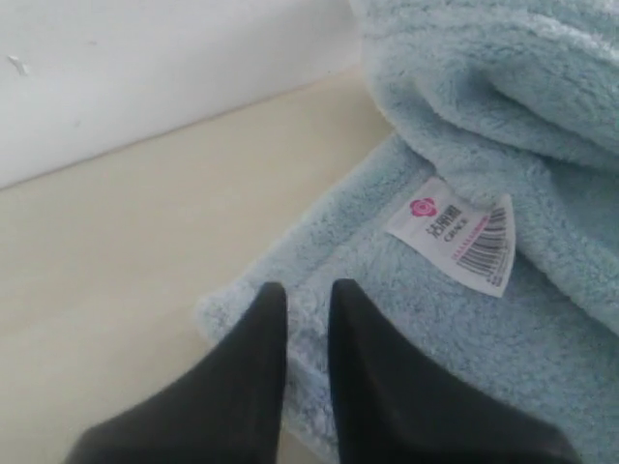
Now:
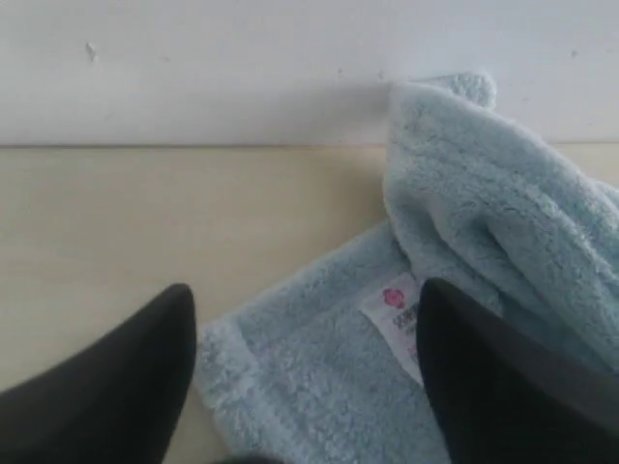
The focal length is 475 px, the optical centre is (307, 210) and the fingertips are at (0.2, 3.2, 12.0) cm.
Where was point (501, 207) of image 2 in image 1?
[490, 51]
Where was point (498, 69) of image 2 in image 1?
out of view
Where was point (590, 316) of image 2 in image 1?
out of view
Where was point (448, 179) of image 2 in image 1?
[421, 47]
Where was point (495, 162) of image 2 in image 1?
[467, 4]
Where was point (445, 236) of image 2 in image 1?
[447, 116]
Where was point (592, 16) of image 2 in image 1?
out of view
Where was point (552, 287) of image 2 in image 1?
[592, 122]
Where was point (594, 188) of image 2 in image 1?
out of view
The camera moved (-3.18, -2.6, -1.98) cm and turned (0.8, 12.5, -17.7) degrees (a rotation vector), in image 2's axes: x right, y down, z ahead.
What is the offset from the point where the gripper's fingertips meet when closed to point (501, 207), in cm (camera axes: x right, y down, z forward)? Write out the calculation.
Match in image 1: (490, 51)
Lens distortion: small
With the camera's turn undone = (490, 51) rotated by (-0.8, -12.5, 17.7) degrees = (415, 112)
Disparity in y = 112 - 207 = -95 px
Pixels from centre = 112 - 210 = -98 px
Depth = (focal length * move down - pixels from centre * move ahead) / disparity = (475 * (-2.6) - (-98) * (-1.98)) / (-95) = (-1235 - 194.04) / (-95) = -1429.04 / (-95) = 15.0 cm
Right of the camera = (x - centre x) * depth / focal length = (501 - 307) * 15.0 / 475 = 6.1 cm
Down from the camera = (y - centre y) * depth / focal length = (207 - 210) * 15.0 / 475 = -0.1 cm
From the fingertips = (right, down, depth) - fingertips = (6.1, -0.1, 15.0) - (0.2, 3.2, 12.0) = (5.9, -3.3, 3.0) cm
Would closing now pinch that exact spot? no
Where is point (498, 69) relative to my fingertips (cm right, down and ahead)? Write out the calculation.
Match in image 1: out of view, so can't triangulate
Depth by eye ≈ 21.6 cm
Right of the camera = (x - centre x) * depth / focal length = (498 - 307) * 21.6 / 475 = 8.7 cm
Down from the camera = (y - centre y) * depth / focal length = (69 - 210) * 21.6 / 475 = -6.4 cm
From the fingertips = (right, down, depth) - fingertips = (8.7, -6.4, 21.6) - (0.2, 3.2, 12.0) = (8.5, -9.6, 9.6) cm
Would closing now pinch that exact spot? no
